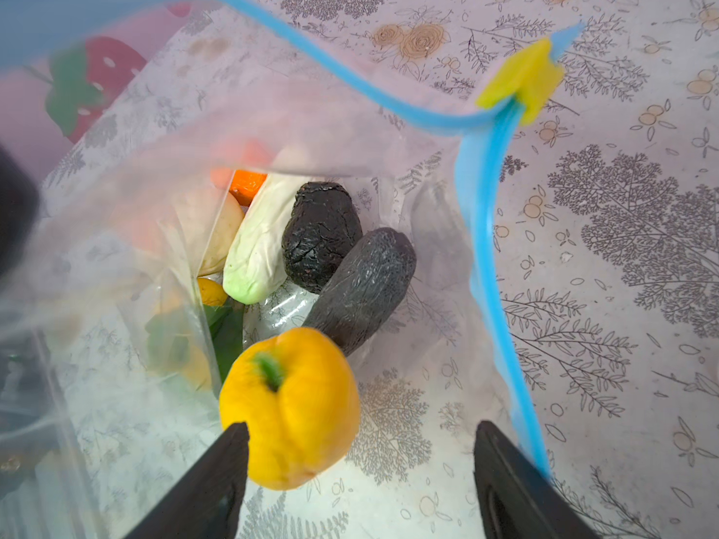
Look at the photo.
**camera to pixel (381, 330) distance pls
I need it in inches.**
~9.4 inches.

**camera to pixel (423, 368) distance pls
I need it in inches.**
~8.7 inches.

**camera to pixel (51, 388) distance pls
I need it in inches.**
~12.9 inches.

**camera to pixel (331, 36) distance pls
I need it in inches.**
~14.0 inches.

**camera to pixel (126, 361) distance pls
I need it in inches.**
~12.2 inches.

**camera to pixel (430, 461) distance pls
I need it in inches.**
~8.0 inches.

